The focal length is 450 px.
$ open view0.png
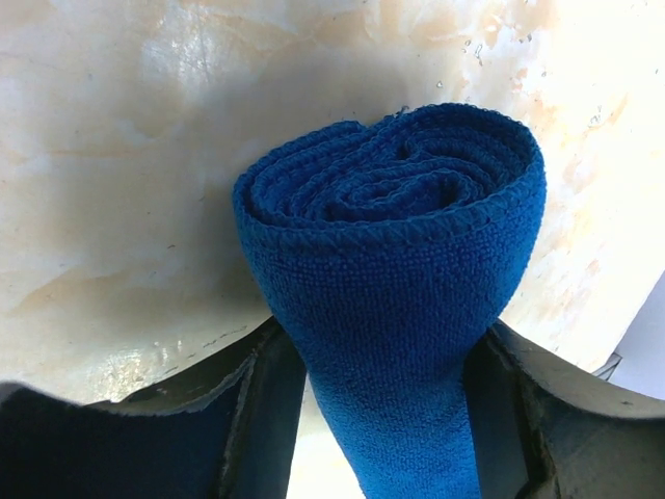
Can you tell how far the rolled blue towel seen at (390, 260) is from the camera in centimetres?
8.4 cm.
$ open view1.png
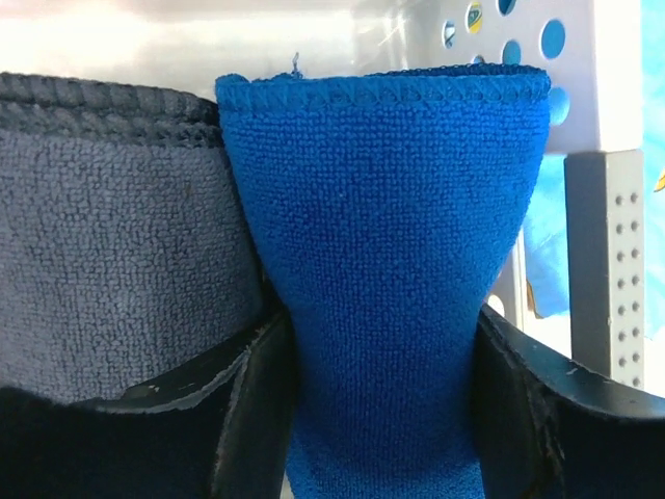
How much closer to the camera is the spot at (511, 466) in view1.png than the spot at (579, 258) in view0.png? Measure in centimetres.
21.8 cm.
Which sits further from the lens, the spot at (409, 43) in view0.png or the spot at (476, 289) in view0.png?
The spot at (409, 43) in view0.png.
